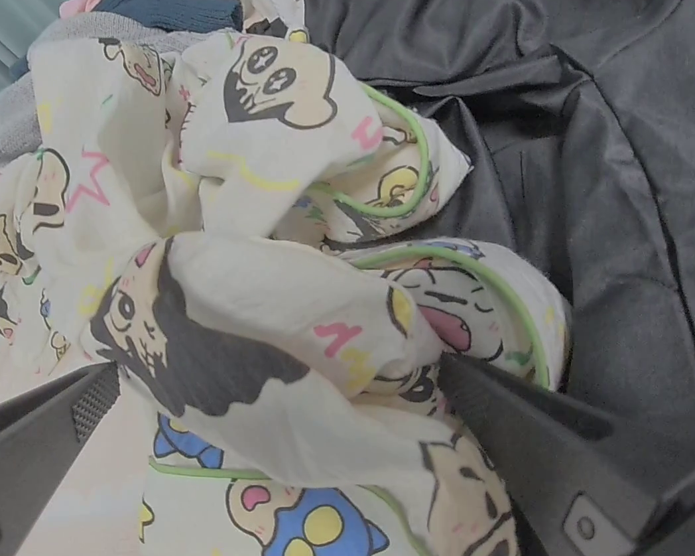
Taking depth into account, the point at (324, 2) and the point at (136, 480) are 26 cm apart.
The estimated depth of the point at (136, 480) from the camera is 13 cm.
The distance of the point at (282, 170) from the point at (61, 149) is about 9 cm.
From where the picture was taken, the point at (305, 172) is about 8 cm away.
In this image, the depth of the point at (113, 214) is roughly 9 cm.
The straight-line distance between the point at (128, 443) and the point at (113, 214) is 12 cm.
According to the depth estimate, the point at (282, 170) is 8 cm from the camera.
